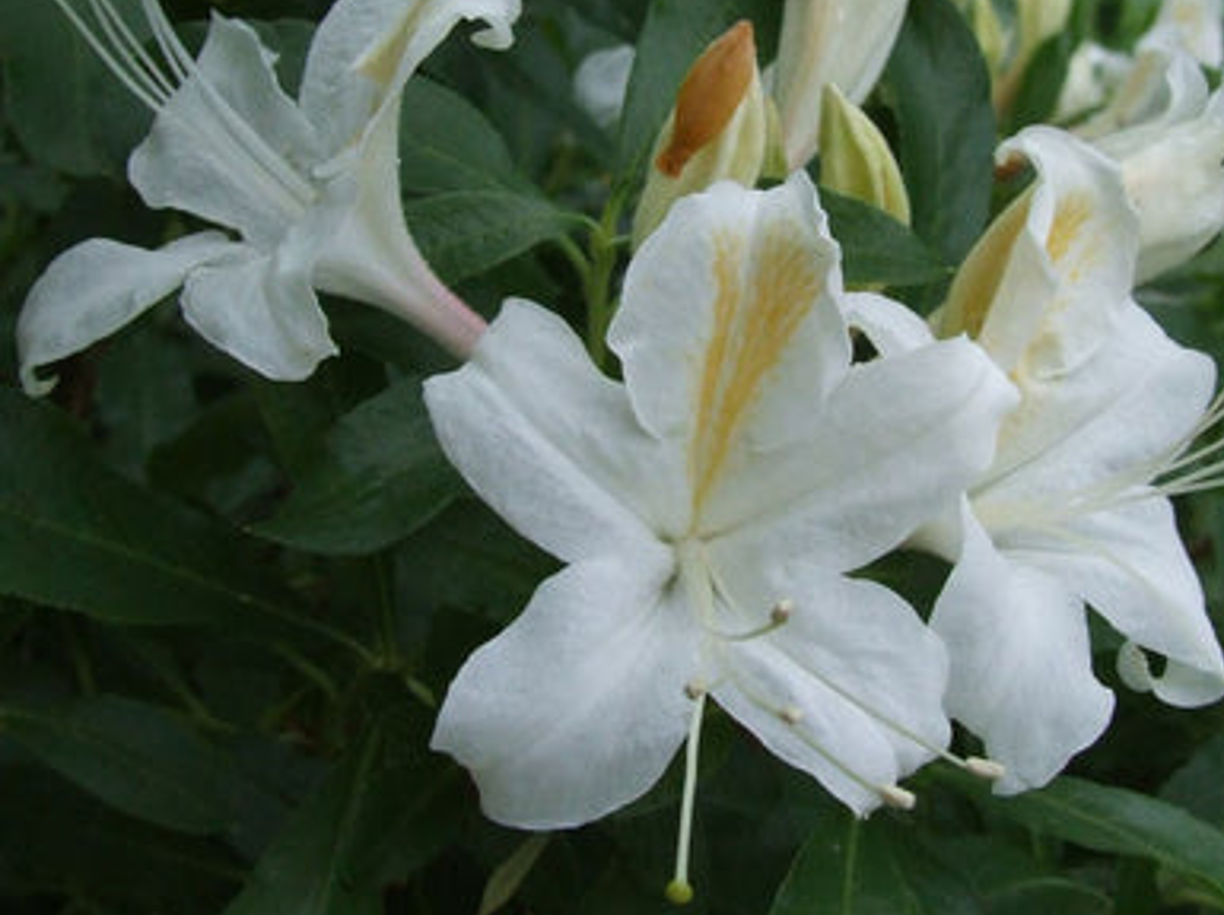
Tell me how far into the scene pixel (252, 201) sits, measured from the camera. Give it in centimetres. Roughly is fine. 29
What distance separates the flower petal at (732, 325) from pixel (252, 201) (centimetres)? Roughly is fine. 6
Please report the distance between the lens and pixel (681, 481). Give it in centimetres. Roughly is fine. 27
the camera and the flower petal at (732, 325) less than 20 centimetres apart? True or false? false
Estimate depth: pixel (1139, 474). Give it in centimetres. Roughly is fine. 28
